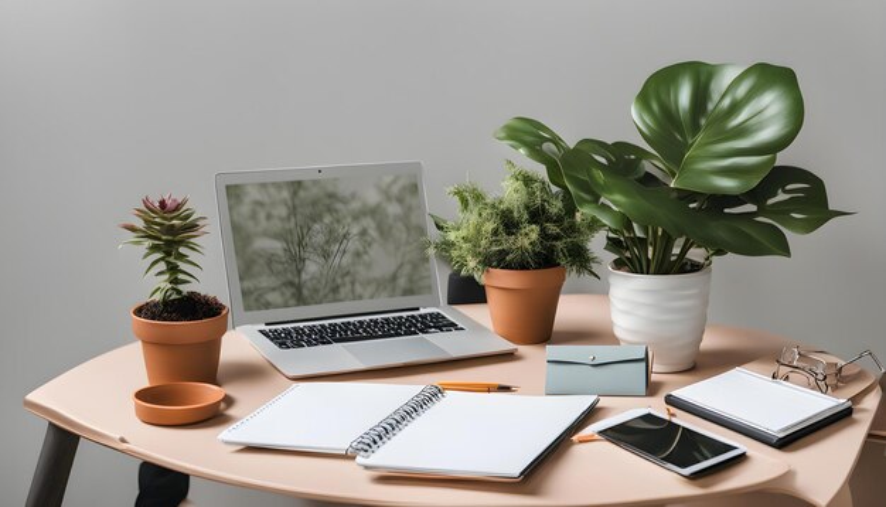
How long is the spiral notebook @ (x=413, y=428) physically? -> 1.3 ft
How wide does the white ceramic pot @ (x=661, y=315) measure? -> 0.4 ft
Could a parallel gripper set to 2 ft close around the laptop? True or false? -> True
